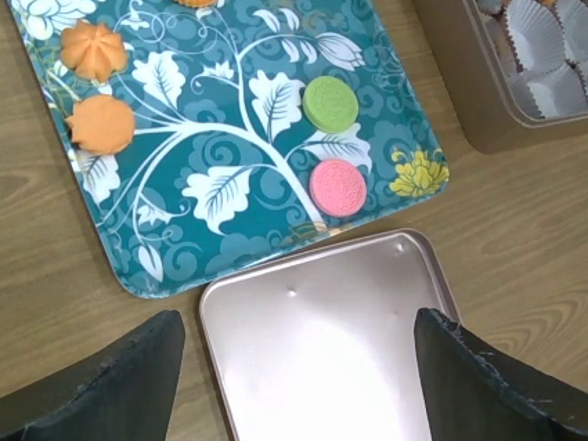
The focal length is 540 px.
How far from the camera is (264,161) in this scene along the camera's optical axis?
39.1 centimetres

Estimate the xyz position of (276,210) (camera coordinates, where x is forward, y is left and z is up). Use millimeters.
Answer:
(381, 12, 6)

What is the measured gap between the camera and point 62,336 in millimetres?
314

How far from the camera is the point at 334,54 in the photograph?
0.441 meters

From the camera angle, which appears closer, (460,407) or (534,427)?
(534,427)

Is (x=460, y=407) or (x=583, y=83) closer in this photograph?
(x=460, y=407)

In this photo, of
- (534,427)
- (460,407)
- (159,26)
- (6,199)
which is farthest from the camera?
(159,26)

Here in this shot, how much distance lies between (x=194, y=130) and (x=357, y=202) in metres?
0.127

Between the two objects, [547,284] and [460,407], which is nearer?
[460,407]

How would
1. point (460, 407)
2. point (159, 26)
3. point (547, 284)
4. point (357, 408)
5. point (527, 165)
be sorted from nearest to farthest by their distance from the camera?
point (460, 407) < point (357, 408) < point (159, 26) < point (547, 284) < point (527, 165)

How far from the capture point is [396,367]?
38.2 cm

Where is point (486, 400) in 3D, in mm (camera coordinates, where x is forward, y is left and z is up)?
(92, -34, -32)

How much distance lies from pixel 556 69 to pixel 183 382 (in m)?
0.429

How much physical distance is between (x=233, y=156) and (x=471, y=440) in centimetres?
30.6

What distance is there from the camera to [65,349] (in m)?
0.313

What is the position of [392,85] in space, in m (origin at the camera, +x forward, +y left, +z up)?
(0.451, -0.081, 0.111)

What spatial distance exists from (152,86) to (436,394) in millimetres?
314

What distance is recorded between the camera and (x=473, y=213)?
44.8 cm

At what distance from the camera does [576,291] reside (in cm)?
46.3

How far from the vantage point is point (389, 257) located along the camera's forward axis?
16.02 inches

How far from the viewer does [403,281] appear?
405 millimetres

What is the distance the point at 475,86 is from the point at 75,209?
323mm

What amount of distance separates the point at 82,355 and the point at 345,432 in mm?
176
